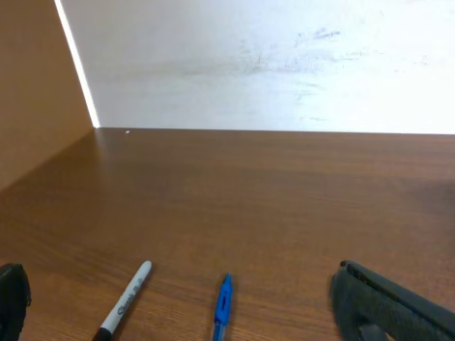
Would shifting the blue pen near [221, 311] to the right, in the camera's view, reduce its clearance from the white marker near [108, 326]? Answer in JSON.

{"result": "no"}

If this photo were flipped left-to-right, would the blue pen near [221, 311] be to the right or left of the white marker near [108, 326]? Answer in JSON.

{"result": "left"}

